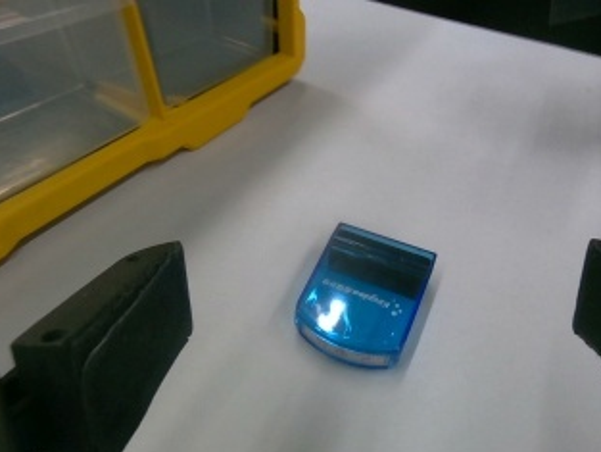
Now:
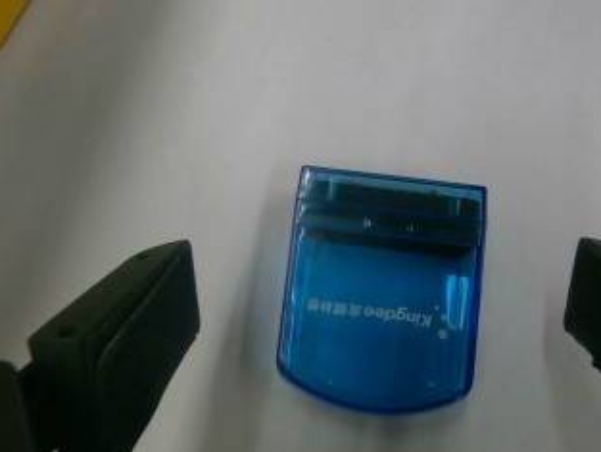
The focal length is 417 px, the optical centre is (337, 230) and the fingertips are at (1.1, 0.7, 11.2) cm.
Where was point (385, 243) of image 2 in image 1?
[373, 268]
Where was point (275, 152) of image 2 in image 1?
[325, 224]
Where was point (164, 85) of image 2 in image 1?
[275, 182]
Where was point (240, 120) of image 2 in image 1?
[310, 206]
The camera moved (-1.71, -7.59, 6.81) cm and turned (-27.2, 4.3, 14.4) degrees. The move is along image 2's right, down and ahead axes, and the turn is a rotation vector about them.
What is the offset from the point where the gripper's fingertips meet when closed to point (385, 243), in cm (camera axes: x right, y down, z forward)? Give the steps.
Match in image 1: (373, 268)
Lens distortion: small
Without the rotation = (373, 268) rotated by (27.2, -4.3, -14.4) degrees = (325, 57)
Disparity in y = 57 − 243 = -186 px
Pixels from centre = 57 − 230 = -173 px
Depth = (focal length × move down − pixels from centre × move ahead) ÷ disparity = (417 × (-7.59) − (-173) × 6.81) ÷ (-186) = (-3165.03 − (-1178.13)) ÷ (-186) = -1986.9 ÷ (-186) = 10.7 cm
Right of the camera = (x − centre x) × depth ÷ focal length = (385 − 337) × 10.7 ÷ 417 = 1.2 cm
Down from the camera = (y − centre y) × depth ÷ focal length = (243 − 230) × 10.7 ÷ 417 = 0.3 cm
From the fingertips = (right, down, depth) − fingertips = (1.2, 0.3, 10.7) − (1.1, 0.7, 11.2) = (0.1, -0.4, -0.5) cm
Between the fingers? yes
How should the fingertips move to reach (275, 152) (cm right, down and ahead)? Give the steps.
Match in image 1: (325, 224)
Lens distortion: small
Without the rotation = (325, 224) rotated by (27.2, -4.3, -14.4) degrees = (261, 18)
Disparity in y = 18 − 152 = -134 px
Pixels from centre = 18 − 230 = -212 px
Depth = (focal length × move down − pixels from centre × move ahead) ÷ disparity = (417 × (-7.59) − (-212) × 6.81) ÷ (-134) = (-3165.03 − (-1443.72)) ÷ (-134) = -1721.31 ÷ (-134) = 12.8 cm
Right of the camera = (x − centre x) × depth ÷ focal length = (275 − 337) × 12.8 ÷ 417 = -1.9 cm
Down from the camera = (y − centre y) × depth ÷ focal length = (152 − 230) × 12.8 ÷ 417 = -2.4 cm
From the fingertips = (right, down, depth) − fingertips = (-1.9, -2.4, 12.8) − (1.1, 0.7, 11.2) = (-3.0, -3.1, 1.6) cm
Between the fingers? no
